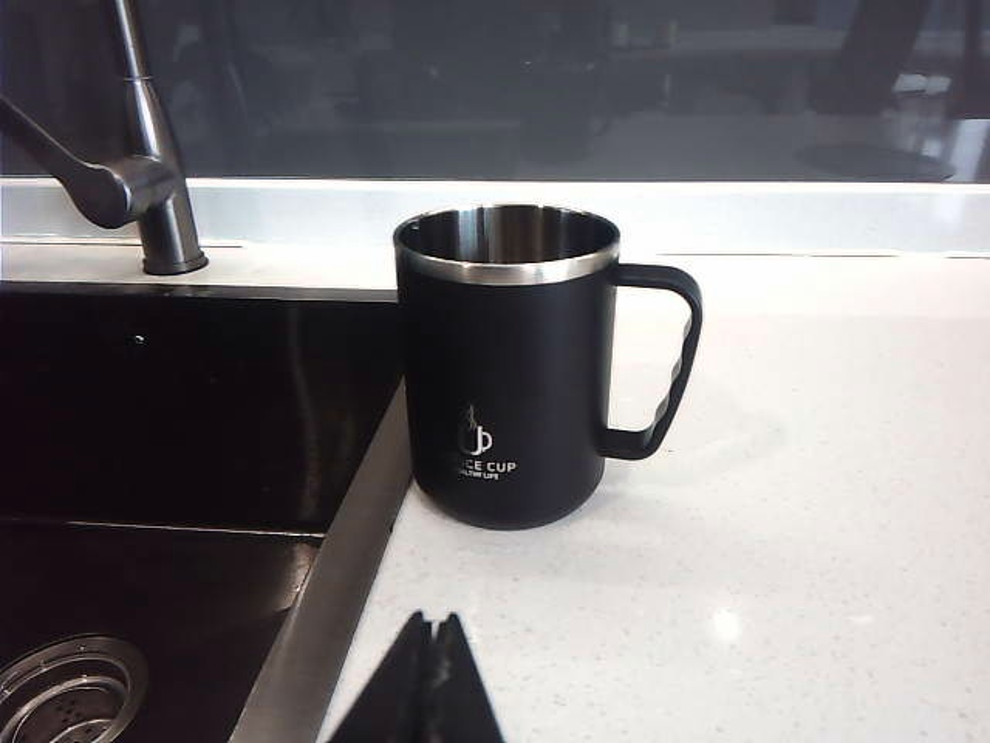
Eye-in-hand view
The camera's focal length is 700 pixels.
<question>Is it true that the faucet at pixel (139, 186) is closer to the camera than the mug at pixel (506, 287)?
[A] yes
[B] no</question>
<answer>[B]</answer>
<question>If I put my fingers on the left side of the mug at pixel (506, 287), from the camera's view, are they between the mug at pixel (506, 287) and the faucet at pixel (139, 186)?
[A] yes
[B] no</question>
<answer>[A]</answer>
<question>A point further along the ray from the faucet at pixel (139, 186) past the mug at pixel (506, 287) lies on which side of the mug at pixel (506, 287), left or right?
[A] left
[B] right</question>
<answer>[B]</answer>
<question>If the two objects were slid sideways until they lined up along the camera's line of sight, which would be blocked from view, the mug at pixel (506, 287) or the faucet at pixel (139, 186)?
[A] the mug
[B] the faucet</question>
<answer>[B]</answer>
